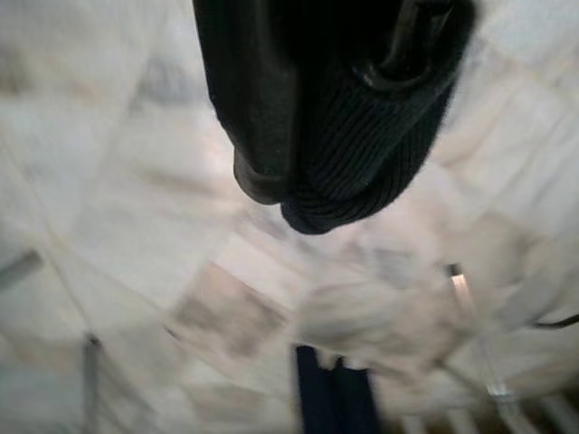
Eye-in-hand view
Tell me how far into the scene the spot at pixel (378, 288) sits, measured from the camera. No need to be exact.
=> 40 inches
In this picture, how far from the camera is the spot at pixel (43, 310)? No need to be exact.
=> 37 inches
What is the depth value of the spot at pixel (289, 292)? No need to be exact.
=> 39 inches
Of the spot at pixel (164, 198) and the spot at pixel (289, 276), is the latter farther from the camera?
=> Yep
